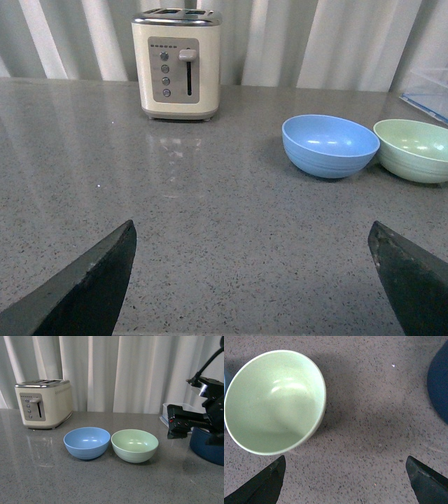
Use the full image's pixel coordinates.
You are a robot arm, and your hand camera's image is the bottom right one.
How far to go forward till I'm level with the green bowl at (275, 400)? 150 millimeters.
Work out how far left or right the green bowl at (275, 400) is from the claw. 97 millimeters left.
